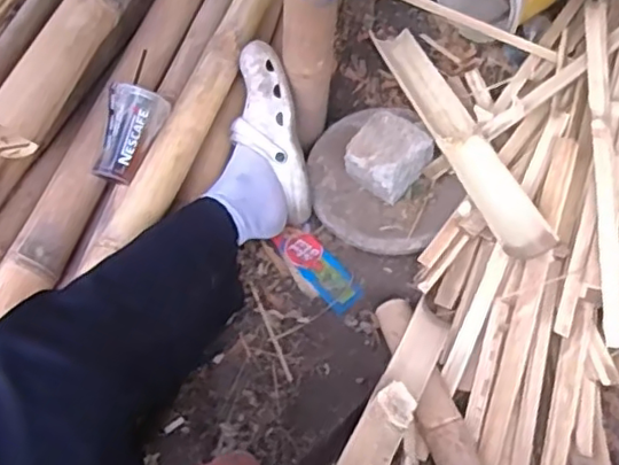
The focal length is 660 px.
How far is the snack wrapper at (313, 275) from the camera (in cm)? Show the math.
Edges: (282, 233), (352, 305)
True size ≈ 15.1 cm
Apparent size = √((352 - 282)² + (305 - 233)²) = 100 px
Depth = focal length × true size / apparent size = 660 × 15.1 / 100 = 99.7 cm
